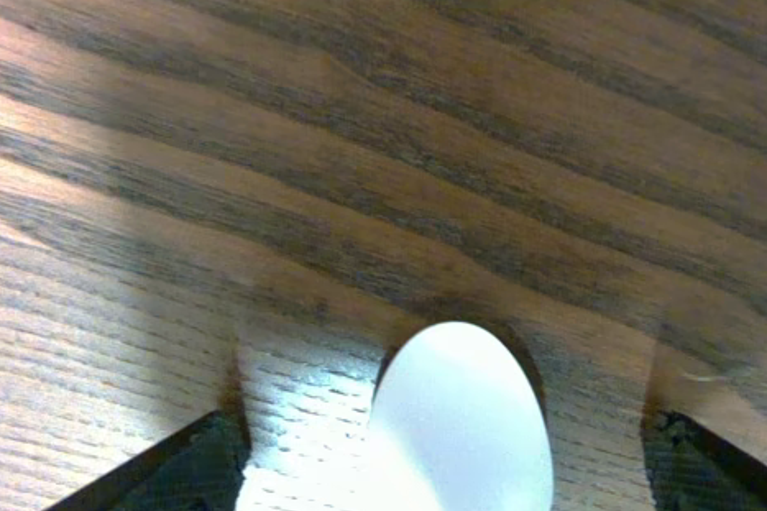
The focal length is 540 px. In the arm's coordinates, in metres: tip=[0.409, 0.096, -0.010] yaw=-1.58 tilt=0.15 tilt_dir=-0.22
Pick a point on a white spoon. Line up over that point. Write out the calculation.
White spoon: at (459, 480)
Where the gripper would land: (434, 441)
Error right in the image ≈ 0.004 m
Error up in the image ≈ -0.008 m
Image right, in the arm's axes = (cos(yaw), sin(yaw)) = (cos(-1.58), sin(-1.58)) = (-0.009, -1.000)
Image up, in the arm's axes = (-sin(yaw), cos(yaw)) = (1.000, -0.009)
Move = error right * image right + error up * image up = 0.004 * (-0.009, -1.000) + (-0.008) * (1.000, -0.009) = (-0.008, -0.004) m
Goal = tip + move = (0.409, 0.096) + (-0.008, -0.004) = (0.401, 0.092) m
Distance to move = sqrt((-0.008)^2 + (-0.004)^2) = 0.009 m
Lined up before the move (within 0.02 m)? 0.009 < 0.02, so yes
